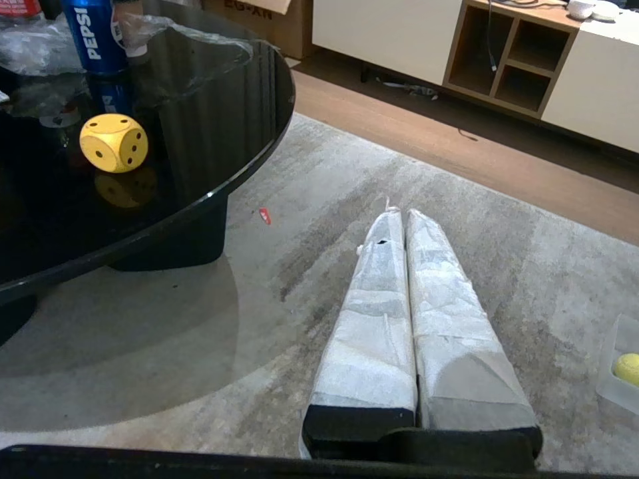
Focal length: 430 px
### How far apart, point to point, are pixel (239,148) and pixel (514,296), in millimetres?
733 millimetres

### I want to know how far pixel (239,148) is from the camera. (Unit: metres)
0.565 metres

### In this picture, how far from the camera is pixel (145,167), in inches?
20.7 inches

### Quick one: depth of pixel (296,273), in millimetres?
989 millimetres

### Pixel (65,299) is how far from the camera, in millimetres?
911 millimetres

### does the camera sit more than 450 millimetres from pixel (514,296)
Yes

